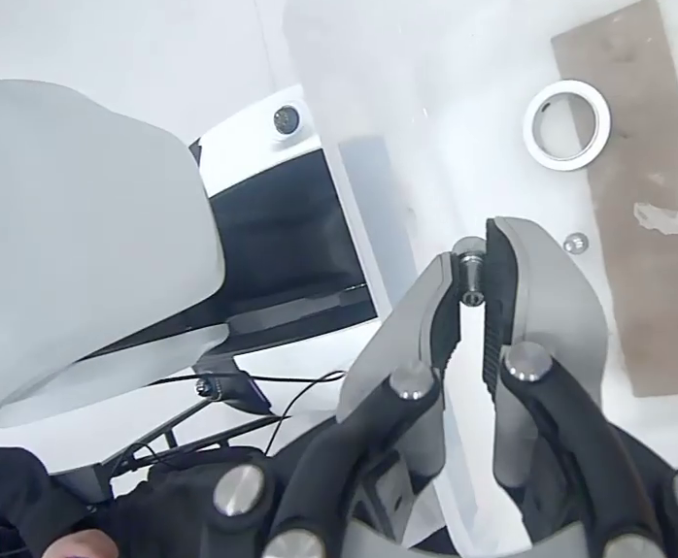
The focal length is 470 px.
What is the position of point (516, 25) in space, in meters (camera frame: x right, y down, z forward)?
(0.104, -0.150, 0.249)

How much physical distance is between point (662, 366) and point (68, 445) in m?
2.264

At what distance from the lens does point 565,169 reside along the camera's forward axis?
9.28 inches

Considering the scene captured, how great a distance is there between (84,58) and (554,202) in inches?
79.99

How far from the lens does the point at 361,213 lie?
22.5cm

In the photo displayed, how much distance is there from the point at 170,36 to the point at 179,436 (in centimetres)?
119.2

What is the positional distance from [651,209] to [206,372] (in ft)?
3.106

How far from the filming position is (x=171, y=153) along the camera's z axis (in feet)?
1.335

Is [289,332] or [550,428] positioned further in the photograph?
[289,332]

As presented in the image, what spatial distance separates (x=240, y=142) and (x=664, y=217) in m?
0.912

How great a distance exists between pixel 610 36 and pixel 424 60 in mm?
115

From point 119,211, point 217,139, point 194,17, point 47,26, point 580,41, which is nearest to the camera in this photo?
point 580,41

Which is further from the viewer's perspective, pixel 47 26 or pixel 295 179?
pixel 47 26

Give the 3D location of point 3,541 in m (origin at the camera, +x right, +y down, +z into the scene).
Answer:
(-0.543, 0.426, 0.878)

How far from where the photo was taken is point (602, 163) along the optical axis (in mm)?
231

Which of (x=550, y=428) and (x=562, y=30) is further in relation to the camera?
(x=562, y=30)

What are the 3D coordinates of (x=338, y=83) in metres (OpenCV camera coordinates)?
(0.002, -0.103, 0.247)

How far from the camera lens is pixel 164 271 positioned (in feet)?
1.252

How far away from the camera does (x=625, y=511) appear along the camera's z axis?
0.058 metres

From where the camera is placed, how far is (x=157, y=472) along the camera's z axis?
3.321ft

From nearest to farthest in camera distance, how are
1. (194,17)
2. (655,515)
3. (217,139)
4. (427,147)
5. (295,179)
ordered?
(655,515)
(427,147)
(295,179)
(217,139)
(194,17)

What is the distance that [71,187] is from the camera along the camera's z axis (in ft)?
1.082

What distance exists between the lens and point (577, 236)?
24.5cm
